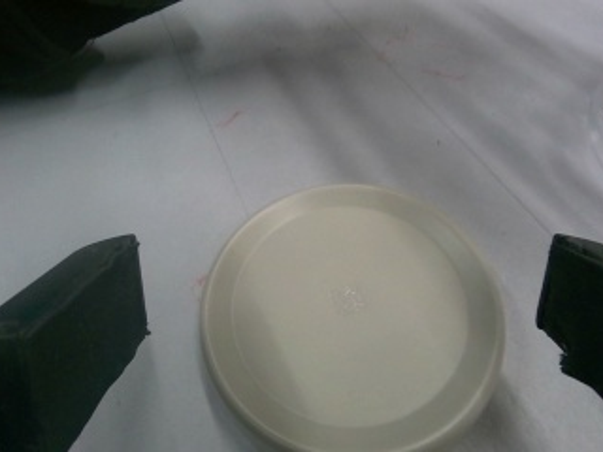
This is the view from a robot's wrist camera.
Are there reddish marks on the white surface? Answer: Yes, a few faint ones
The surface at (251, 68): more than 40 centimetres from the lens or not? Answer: no
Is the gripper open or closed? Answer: The gripper is open.
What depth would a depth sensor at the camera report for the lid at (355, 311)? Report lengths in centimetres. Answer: Estimated at 13.0 centimetres.
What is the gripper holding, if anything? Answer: Nothing
